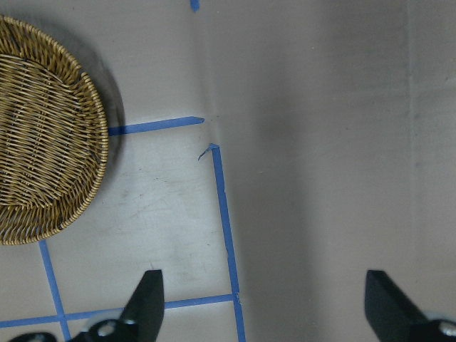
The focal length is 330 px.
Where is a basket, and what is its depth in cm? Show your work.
Location: (43, 142)
Edges: (54, 40), (54, 234)
Size in the image = 234 − 40 = 194 px
Real size ≈ 20.8 cm
Distance from the camera = focal length × real size ÷ size in the image = 330 × 20.8 ÷ 194 = 35.4 cm
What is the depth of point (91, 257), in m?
0.420
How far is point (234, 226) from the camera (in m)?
0.415
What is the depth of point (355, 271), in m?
0.429
